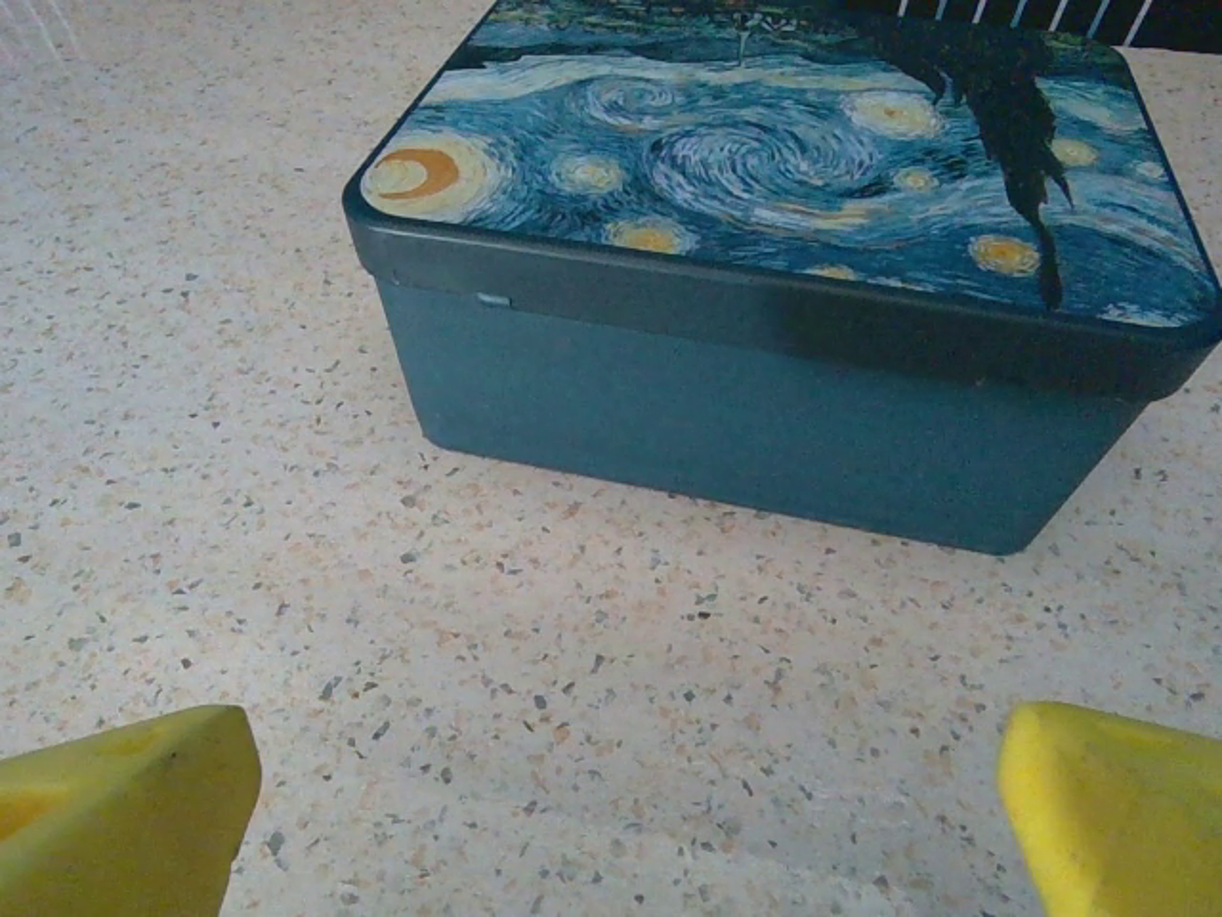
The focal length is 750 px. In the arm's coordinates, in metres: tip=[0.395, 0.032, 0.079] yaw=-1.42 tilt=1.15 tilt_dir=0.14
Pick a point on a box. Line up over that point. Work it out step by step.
Box: pixel (764, 383)
Where the gripper would land: (614, 864)
Gap right in the image ≈ 0.031 m
Gap up in the image ≈ 0.082 m
Image right, in the arm's axes = (cos(yaw), sin(yaw)) = (cos(-1.42), sin(-1.42)) = (0.150, -0.989)
Image up, in the arm's axes = (-sin(yaw), cos(yaw)) = (0.989, 0.150)
Move = gap right × image right + gap up × image up = 0.031 × (0.150, -0.989) + 0.082 × (0.989, 0.150) = (0.086, -0.018) m
New position = tip + move = (0.395, 0.032) + (0.086, -0.018) = (0.481, 0.014) m
Distance to move = √(0.086² + (-0.018)²) = 0.088 m
Lined up already (within 0.02 m)? 0.088 ≥ 0.02, so no
